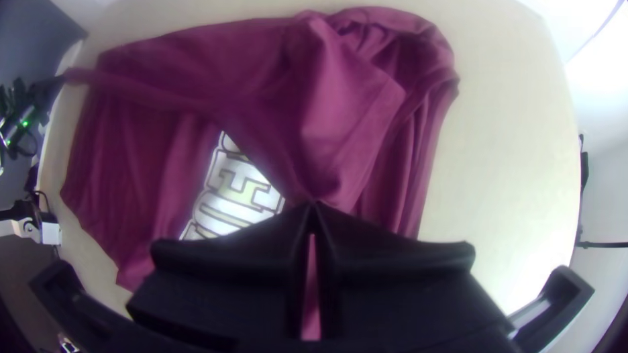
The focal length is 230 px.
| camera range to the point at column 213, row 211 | 0.199m. |
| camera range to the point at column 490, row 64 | 0.188m. |
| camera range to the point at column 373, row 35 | 0.185m. |
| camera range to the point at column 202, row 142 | 0.220m. |
